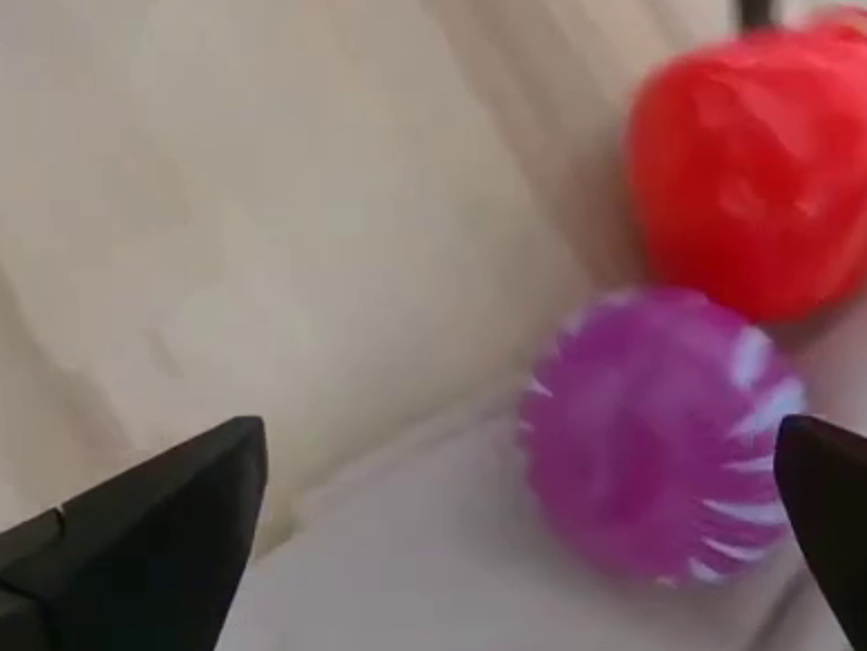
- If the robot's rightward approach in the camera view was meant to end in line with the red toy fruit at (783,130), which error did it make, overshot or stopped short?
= stopped short
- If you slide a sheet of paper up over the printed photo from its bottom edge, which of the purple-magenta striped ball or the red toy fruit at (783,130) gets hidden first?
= the purple-magenta striped ball
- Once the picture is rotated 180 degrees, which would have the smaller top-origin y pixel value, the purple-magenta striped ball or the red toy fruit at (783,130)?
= the purple-magenta striped ball
